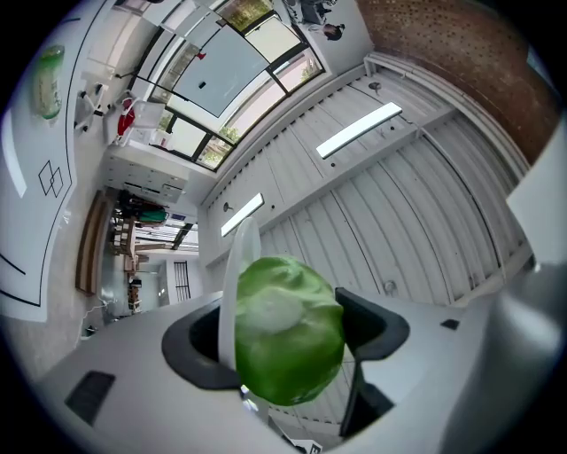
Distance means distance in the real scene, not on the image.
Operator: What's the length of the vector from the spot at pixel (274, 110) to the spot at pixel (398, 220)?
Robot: approximately 2.80 meters
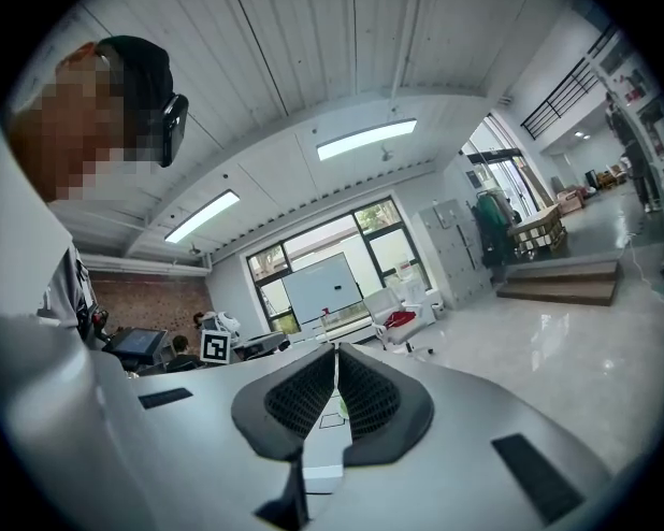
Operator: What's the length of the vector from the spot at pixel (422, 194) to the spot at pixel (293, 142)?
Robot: approximately 2.58 meters
